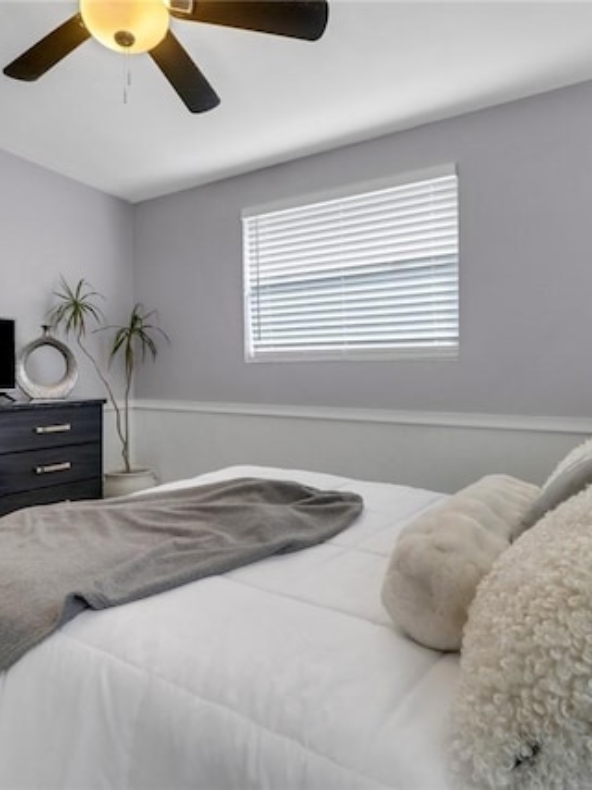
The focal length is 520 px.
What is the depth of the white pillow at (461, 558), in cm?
92.6
